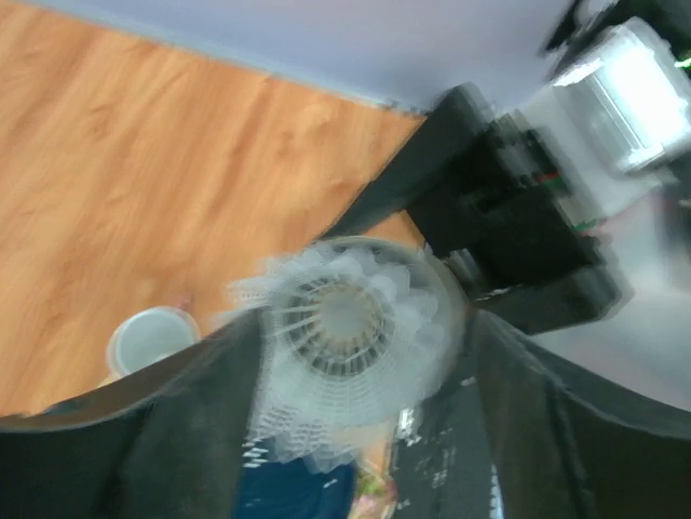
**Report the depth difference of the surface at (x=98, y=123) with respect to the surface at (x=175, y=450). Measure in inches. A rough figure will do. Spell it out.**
twenty inches

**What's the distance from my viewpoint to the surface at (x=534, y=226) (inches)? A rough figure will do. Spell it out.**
eight inches

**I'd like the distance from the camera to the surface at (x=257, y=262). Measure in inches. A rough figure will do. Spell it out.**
twenty-two inches

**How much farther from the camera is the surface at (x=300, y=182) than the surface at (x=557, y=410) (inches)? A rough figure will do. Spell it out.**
twenty-one inches

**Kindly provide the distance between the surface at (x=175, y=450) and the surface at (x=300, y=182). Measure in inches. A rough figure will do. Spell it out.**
twenty-one inches

